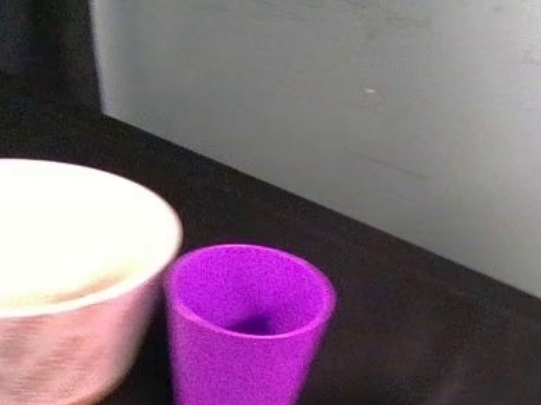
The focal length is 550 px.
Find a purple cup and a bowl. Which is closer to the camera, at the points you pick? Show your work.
Purple cup: at (249, 306), depth ≈ 24.9 cm
Bowl: at (33, 261), depth ≈ 29.0 cm
Depths: 24.9 < 29.0
Closer: purple cup
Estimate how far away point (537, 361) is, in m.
0.355
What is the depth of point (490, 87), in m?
0.664
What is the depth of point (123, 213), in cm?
28.1
